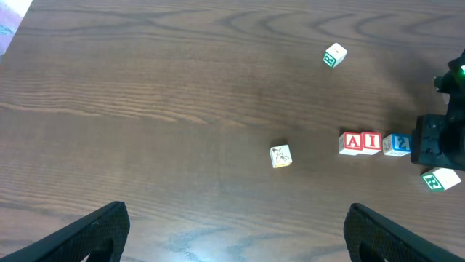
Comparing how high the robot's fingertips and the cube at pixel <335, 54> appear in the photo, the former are lower.
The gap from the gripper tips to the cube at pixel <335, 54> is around 17.7 in.
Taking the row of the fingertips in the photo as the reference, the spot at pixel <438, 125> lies above it.
